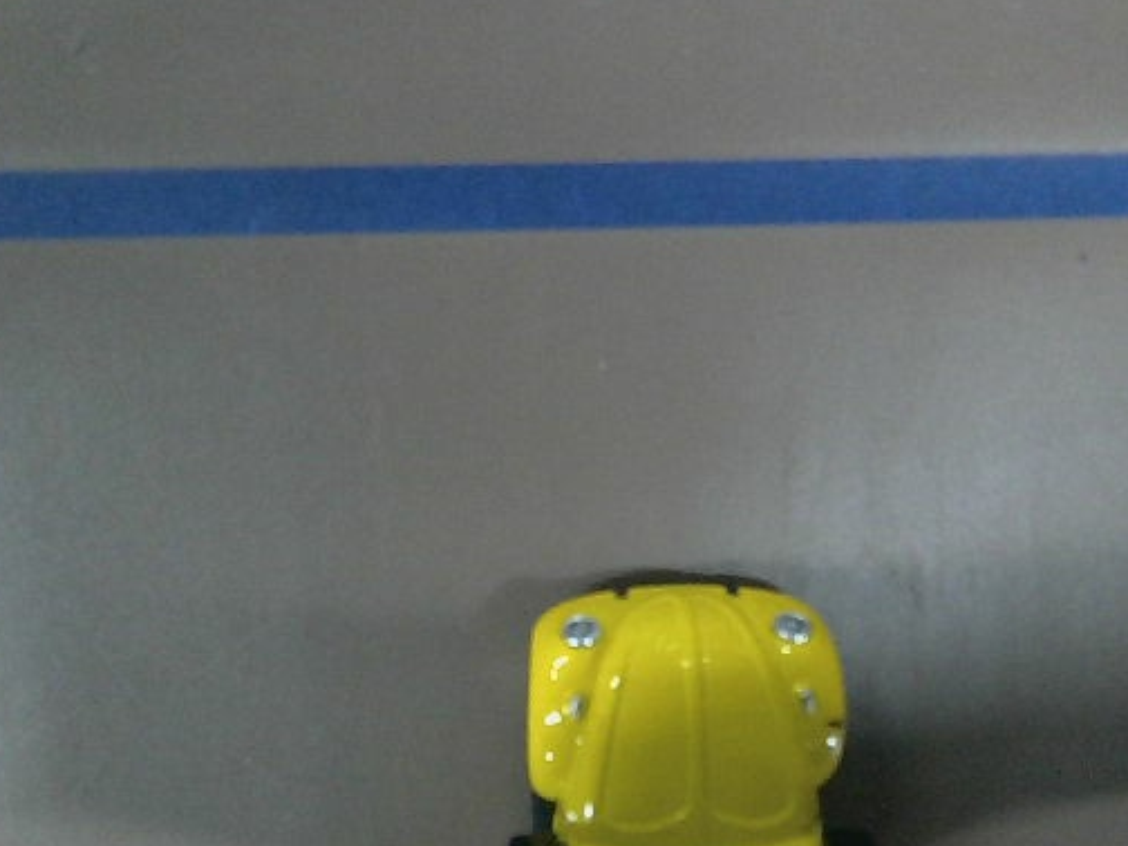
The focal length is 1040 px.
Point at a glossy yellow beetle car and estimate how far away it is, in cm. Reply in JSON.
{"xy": [685, 701], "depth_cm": 14.7}
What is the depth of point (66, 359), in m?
0.16
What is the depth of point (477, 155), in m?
0.16
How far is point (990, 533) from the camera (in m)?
0.18
